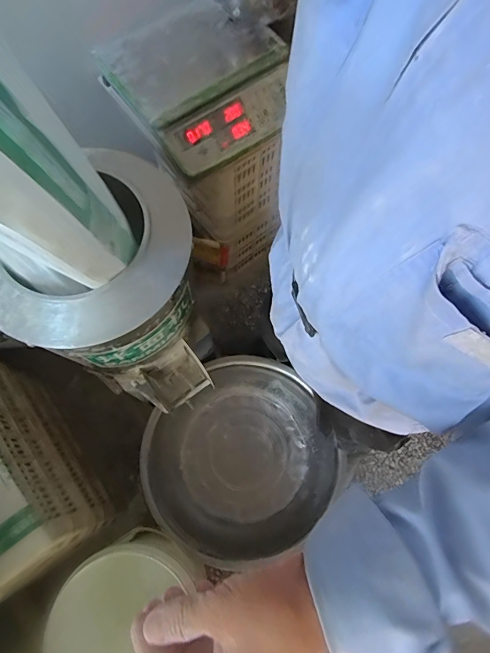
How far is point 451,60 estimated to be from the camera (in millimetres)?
143

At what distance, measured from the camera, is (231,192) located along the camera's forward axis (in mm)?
951

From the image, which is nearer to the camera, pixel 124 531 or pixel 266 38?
pixel 266 38

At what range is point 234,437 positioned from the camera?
4.215ft

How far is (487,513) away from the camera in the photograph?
216 millimetres

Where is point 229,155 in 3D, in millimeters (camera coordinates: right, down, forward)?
(-31, -344, 801)

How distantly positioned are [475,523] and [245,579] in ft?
0.45

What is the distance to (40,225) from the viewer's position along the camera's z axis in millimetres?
347

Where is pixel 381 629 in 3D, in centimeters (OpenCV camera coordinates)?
(7.3, 16.3, 19.8)

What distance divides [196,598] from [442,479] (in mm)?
173

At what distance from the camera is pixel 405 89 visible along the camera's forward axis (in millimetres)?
165

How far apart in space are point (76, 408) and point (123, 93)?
84.1 centimetres

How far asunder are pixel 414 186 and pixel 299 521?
1.08 m

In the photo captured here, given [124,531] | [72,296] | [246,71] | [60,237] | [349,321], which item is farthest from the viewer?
[124,531]

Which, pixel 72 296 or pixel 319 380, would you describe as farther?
pixel 72 296

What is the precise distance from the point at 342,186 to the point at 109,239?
369mm

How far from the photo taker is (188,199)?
108.2 cm

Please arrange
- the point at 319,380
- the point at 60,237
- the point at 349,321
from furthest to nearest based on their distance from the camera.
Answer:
1. the point at 319,380
2. the point at 60,237
3. the point at 349,321

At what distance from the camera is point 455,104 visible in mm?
144

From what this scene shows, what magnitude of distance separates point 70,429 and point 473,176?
1202 mm

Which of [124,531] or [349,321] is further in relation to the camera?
[124,531]

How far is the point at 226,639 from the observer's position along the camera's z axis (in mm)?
206

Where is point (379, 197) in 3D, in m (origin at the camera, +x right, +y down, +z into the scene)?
(0.066, -0.062, 0.191)
